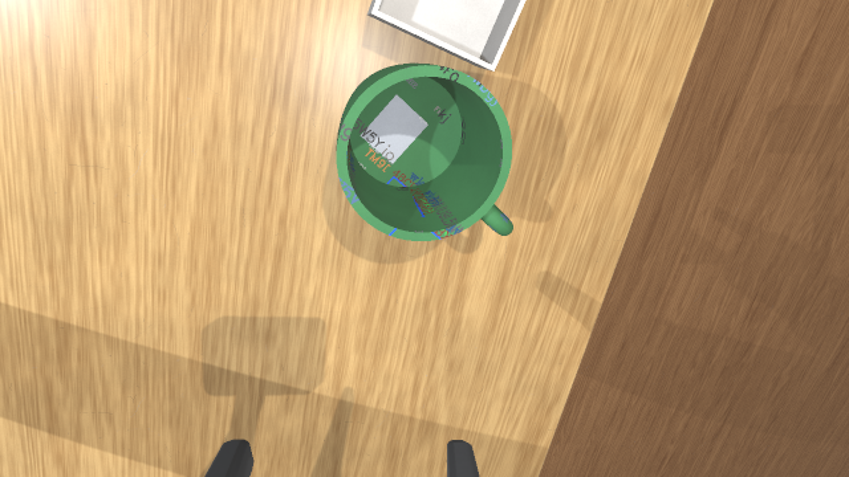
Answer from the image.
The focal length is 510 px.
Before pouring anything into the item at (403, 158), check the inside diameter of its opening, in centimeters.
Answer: 7.5
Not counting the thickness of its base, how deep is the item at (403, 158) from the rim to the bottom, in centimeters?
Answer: 6.8
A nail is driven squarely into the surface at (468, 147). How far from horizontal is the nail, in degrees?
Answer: 5
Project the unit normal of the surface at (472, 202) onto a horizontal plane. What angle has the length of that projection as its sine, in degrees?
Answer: 88
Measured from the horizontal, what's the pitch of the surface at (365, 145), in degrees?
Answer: 0
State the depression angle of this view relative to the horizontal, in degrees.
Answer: 65
